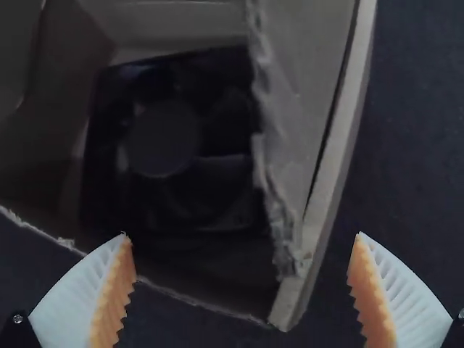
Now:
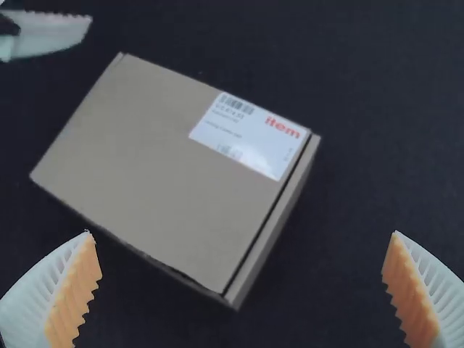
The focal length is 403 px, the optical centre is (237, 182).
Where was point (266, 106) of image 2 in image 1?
out of view
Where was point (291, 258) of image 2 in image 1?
[377, 204]
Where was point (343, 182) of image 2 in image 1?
[419, 74]
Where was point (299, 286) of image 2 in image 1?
[398, 247]
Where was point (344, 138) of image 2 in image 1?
[400, 15]
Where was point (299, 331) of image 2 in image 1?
hidden
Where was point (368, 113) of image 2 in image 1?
out of view
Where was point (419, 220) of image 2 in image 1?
out of view
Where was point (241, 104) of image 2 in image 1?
out of view
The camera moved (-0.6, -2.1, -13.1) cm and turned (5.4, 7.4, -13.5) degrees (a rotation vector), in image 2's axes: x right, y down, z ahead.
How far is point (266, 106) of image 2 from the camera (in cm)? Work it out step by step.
Same point in image 1: out of view, so can't triangulate
Estimated depth ≈ 38.8 cm
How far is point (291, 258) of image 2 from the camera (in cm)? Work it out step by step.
Same point in image 1: (377, 204)
Lens distortion: too large to triangulate
Estimated depth ≈ 33.2 cm
